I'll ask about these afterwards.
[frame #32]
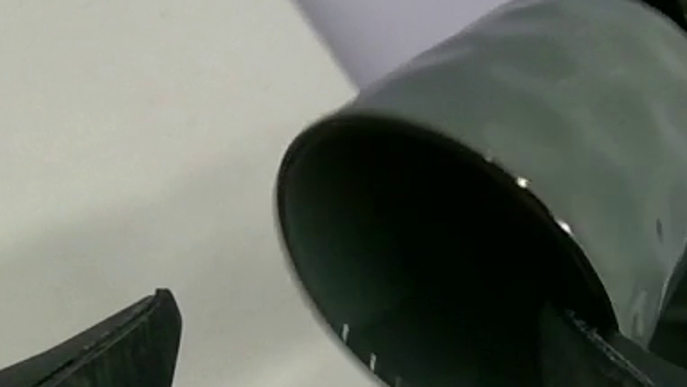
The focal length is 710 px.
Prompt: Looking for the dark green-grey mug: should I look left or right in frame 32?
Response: right

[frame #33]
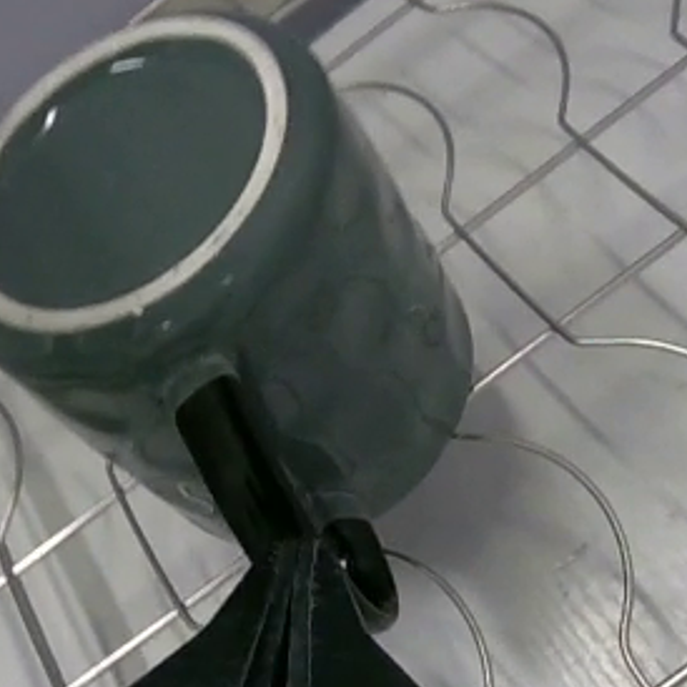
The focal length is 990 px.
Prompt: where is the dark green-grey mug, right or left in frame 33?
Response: left

